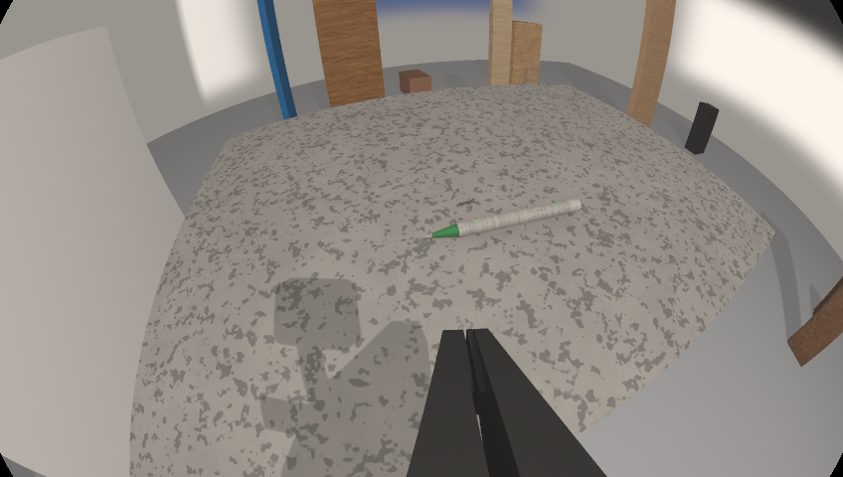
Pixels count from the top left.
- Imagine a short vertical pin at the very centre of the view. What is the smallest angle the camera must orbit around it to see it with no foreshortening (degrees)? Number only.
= 44
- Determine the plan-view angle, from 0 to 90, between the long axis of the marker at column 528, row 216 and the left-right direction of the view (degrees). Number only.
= 14
